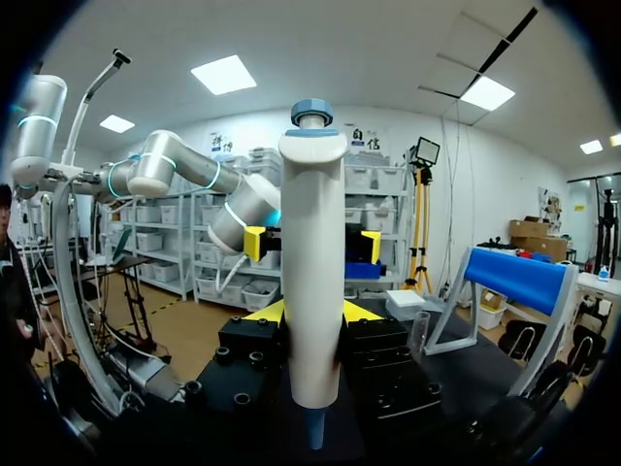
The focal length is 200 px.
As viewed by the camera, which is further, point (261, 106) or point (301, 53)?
point (261, 106)

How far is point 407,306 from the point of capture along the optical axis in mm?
564

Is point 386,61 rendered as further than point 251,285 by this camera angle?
No

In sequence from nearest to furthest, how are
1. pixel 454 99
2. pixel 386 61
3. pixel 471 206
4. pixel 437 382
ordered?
pixel 437 382, pixel 386 61, pixel 454 99, pixel 471 206

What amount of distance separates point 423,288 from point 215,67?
3.530 meters

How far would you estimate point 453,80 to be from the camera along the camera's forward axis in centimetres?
138.6

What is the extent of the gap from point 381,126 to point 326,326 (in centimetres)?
278.7

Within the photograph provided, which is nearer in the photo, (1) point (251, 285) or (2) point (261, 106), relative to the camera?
(1) point (251, 285)

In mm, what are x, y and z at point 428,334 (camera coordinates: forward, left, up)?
(465, -328, -310)

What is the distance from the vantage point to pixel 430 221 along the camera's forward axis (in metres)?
2.291

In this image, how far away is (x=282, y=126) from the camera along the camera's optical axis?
249.6cm

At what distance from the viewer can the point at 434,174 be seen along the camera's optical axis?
2281 millimetres

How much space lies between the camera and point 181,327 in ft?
4.920

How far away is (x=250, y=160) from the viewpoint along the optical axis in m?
2.020

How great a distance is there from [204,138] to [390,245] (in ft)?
10.090

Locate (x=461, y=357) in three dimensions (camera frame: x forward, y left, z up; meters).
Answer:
(0.321, -0.354, -0.316)

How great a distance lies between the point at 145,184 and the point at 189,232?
2432 mm

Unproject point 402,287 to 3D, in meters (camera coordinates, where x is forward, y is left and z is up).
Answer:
(1.722, -0.812, -0.566)

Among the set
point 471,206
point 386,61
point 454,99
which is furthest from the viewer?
point 471,206

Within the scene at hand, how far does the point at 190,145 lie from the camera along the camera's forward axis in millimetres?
2656

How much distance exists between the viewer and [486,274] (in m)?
0.282

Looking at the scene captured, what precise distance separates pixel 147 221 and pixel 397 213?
3.321 meters

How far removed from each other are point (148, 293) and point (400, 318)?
9.861ft
